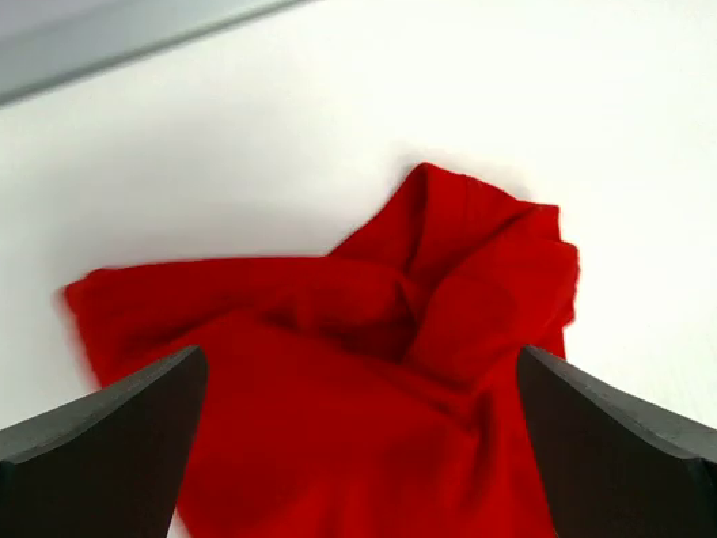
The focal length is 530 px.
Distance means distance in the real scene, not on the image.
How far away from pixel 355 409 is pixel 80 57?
18.1cm

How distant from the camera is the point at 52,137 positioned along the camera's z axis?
217 millimetres

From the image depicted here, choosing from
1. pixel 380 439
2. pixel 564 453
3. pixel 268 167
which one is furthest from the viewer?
pixel 268 167

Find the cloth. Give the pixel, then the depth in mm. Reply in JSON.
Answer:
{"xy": [378, 413], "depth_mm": 203}

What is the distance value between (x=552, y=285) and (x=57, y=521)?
192 mm

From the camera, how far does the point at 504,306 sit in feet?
0.700

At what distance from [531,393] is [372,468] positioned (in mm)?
89

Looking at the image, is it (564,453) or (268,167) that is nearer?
(564,453)

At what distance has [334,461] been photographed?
0.662 ft

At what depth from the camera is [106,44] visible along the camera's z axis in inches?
8.82

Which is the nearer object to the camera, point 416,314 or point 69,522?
point 69,522

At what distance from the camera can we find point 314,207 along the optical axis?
0.228 m

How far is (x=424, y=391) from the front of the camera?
0.679ft

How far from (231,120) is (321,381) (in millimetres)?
114

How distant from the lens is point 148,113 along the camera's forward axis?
0.222 m

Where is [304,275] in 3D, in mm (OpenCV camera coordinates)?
(-21, 3, 211)

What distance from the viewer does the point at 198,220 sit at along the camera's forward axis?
0.727 feet

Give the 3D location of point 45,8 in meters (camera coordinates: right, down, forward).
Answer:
(-0.124, -0.103, 0.216)
